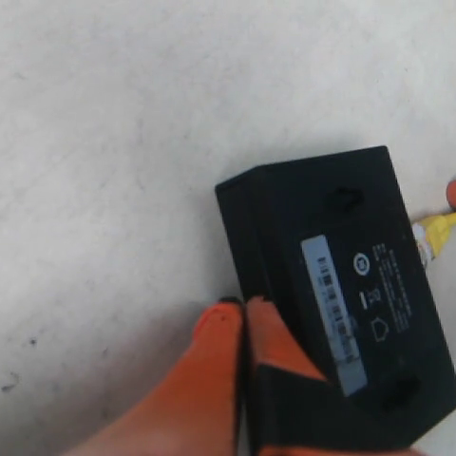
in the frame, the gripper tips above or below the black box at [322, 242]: below
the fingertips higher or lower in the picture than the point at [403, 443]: higher
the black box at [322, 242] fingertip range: 30 mm
